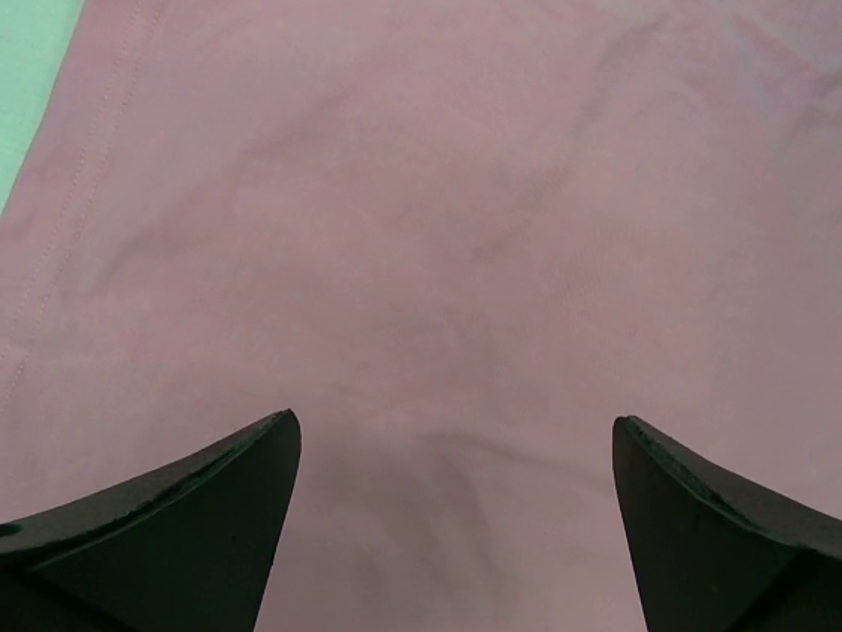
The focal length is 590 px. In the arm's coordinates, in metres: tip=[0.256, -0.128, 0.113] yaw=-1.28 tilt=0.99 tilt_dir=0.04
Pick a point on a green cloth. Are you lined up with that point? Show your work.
Green cloth: at (38, 18)
Going straight down, the gripper lands at: (385, 412)
Error right in the picture ≈ -0.125 m
Error up in the picture ≈ 0.137 m
Picture right, in the arm's axes = (cos(yaw), sin(yaw)) = (cos(-1.28), sin(-1.28)) = (0.287, -0.958)
Picture up, in the arm's axes = (-sin(yaw), cos(yaw)) = (0.958, 0.287)
Move = error right × picture right + error up × picture up = -0.125 × (0.287, -0.958) + 0.137 × (0.958, 0.287) = (0.095, 0.159) m
Goal = tip + move = (0.256, -0.128) + (0.095, 0.159) = (0.351, 0.031) m
Length of the move = √(0.095² + 0.159²) = 0.185 m
Lined up (within 0.02 m)? 0.185 ≥ 0.02, so no
